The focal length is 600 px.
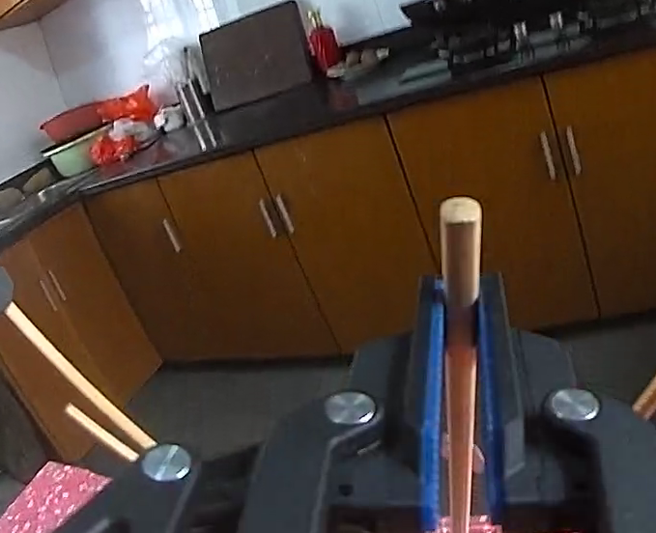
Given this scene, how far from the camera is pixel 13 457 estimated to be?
5.845ft

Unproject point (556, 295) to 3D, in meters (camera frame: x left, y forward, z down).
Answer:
(-0.581, 1.459, 0.088)

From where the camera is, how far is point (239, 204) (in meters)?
1.659

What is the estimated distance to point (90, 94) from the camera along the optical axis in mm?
2475

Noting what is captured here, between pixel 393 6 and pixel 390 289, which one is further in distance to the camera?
pixel 393 6

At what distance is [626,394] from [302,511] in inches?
54.12

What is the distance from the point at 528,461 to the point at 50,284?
1.947m

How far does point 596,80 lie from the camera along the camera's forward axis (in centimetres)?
113.8

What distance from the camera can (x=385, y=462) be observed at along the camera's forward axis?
7.9cm

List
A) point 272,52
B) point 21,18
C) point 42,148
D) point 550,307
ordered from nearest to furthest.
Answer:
point 550,307
point 272,52
point 21,18
point 42,148

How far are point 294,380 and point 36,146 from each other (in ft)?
5.131

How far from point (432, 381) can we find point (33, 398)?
6.211 feet

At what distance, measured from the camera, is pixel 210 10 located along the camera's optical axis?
204.3cm

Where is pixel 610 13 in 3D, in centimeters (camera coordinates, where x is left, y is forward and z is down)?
(-68.5, 124.2, -61.5)

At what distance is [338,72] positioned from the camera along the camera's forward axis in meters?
1.806

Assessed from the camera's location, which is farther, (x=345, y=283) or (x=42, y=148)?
(x=42, y=148)

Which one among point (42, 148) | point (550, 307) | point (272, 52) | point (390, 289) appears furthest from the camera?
point (42, 148)

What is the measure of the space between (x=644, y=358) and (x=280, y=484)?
1.464 metres

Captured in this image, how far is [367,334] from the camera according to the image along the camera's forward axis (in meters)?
1.744

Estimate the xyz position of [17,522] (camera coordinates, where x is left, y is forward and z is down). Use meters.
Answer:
(0.385, 0.599, 0.321)

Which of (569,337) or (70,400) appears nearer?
(569,337)

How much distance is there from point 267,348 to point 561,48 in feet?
4.205

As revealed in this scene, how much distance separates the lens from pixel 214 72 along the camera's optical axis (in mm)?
2064
